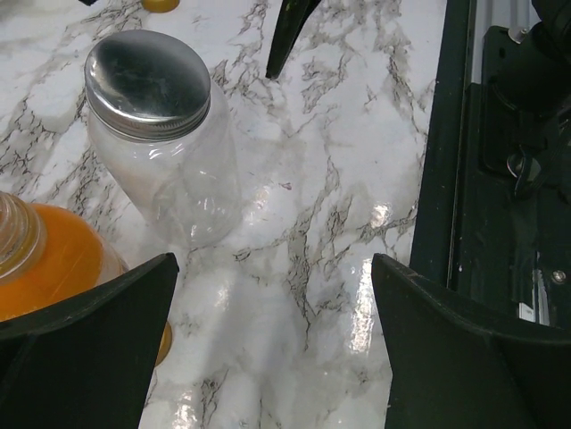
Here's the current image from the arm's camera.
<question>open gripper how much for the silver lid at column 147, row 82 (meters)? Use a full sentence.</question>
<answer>The true width of the silver lid at column 147, row 82 is 0.051 m.</answer>
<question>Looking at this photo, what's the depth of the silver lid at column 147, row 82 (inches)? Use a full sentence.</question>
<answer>The z-distance from the camera to the silver lid at column 147, row 82 is 5.9 in.</answer>
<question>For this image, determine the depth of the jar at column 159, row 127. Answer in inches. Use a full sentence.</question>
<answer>The range from the camera to the jar at column 159, row 127 is 5.8 in.</answer>
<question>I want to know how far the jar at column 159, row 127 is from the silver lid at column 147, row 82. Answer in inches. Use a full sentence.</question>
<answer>From the jar at column 159, row 127 to the silver lid at column 147, row 82 it is 0.8 in.</answer>
